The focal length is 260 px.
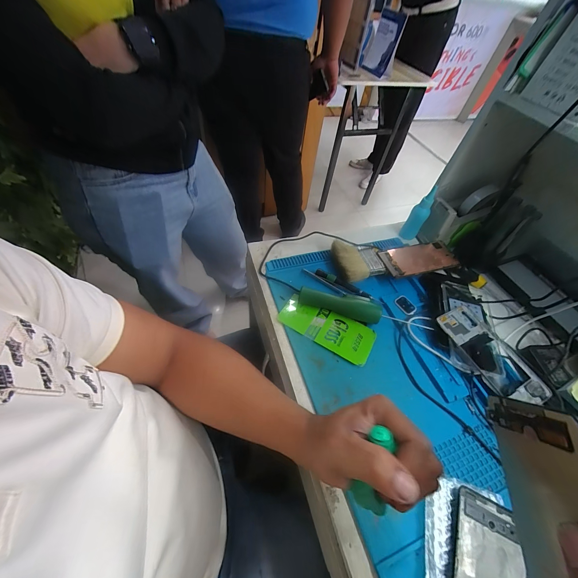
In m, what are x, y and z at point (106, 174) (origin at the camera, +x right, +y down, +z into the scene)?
(-0.323, -0.202, 0.465)

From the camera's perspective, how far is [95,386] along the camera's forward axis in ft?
0.731

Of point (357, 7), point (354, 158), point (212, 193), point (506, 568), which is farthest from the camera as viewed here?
point (354, 158)

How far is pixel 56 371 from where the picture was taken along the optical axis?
197 millimetres

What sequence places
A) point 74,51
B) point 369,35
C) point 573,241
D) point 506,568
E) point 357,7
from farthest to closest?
point 369,35 → point 357,7 → point 573,241 → point 74,51 → point 506,568

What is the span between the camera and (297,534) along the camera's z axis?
413mm

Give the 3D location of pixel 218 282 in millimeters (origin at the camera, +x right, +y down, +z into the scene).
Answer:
(-281, -25, 1047)

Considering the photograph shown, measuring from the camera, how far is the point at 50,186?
1.168 metres

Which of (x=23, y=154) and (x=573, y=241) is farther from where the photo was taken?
(x=23, y=154)

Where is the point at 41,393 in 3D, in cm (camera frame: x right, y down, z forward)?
(-17.2, 7.3, 18.3)

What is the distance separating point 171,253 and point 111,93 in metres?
0.324

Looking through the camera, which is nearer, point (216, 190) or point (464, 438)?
point (464, 438)

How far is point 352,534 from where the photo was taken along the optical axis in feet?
0.933

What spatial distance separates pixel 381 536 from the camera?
0.280 meters

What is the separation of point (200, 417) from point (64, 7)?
0.560m

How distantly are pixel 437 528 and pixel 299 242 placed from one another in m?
0.456

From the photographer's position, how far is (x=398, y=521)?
288 millimetres

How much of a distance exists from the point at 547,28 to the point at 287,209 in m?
1.291

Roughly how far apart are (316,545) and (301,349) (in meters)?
0.301

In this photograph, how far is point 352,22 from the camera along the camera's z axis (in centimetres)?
105.6

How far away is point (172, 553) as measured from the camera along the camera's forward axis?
0.242m

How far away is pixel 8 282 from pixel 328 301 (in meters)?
0.369

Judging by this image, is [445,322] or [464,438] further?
[445,322]
